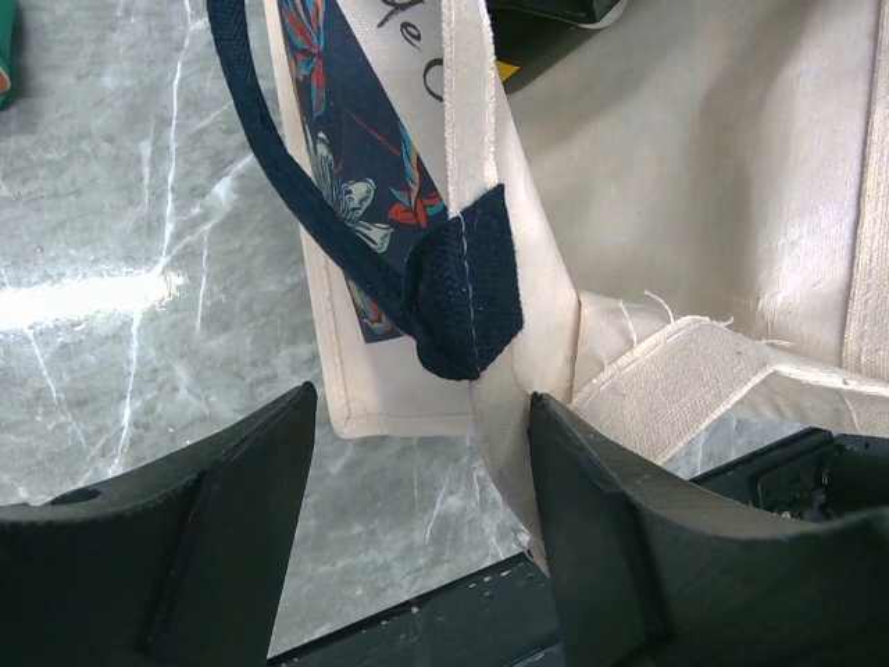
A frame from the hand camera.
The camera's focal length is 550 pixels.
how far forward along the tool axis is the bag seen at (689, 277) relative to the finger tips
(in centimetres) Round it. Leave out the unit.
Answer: 9
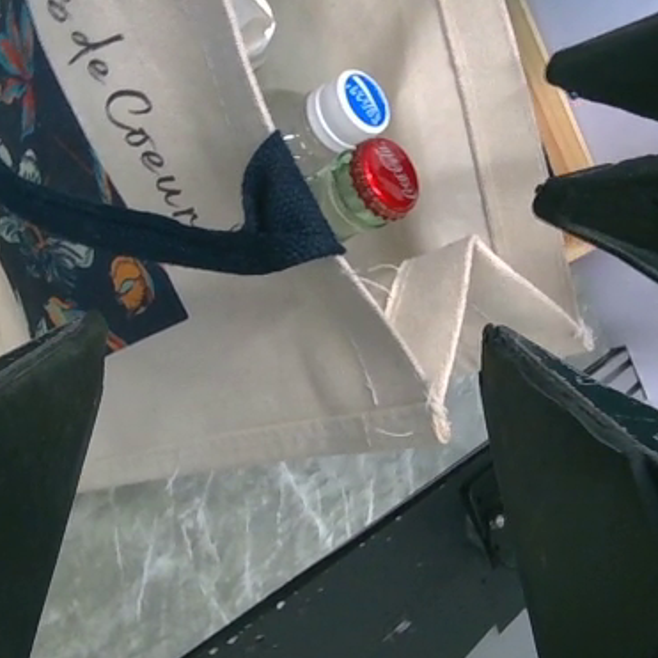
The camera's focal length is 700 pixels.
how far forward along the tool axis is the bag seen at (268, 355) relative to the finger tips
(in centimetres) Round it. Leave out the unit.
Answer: 4
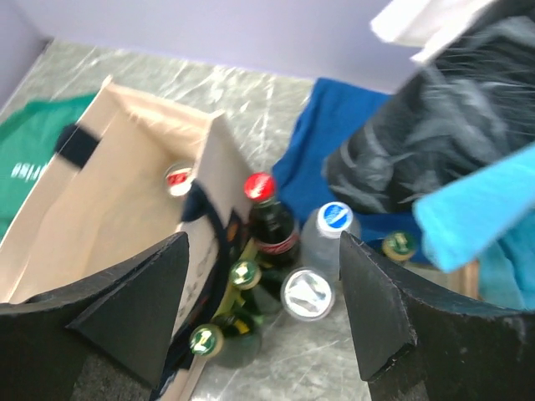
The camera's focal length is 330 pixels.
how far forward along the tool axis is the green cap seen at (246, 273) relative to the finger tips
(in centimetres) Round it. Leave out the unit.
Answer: 7
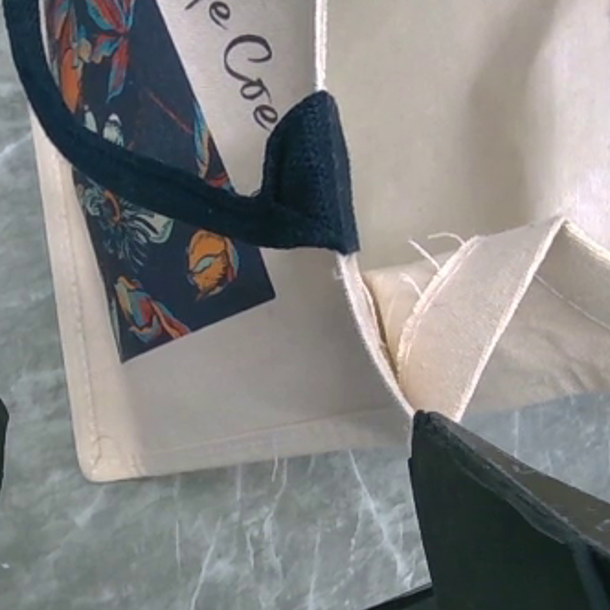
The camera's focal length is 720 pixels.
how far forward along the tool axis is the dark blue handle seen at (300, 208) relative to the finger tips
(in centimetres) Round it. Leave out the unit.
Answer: 5
